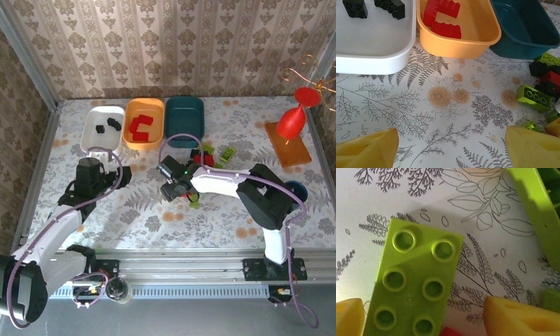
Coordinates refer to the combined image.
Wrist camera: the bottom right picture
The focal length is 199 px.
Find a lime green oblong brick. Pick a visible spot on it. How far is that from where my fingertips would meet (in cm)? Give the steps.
Where the fingertips would meet: at (424, 307), depth ≈ 9.3 cm
Lime green oblong brick: at (410, 298), depth ≈ 8.2 cm
Ahead = object depth - fingertip depth = 8.2 - 9.3 = -1.1 cm
Right of the fingertips ≈ -0.6 cm
Down from the fingertips ≈ -0.8 cm
Distance = √(ahead² + right² + down²) = √((-1.1)² + (-0.6)² + (-0.8)²) = 1.5 cm
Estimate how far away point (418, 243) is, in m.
0.08
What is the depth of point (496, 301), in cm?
8.3
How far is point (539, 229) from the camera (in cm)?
9.5
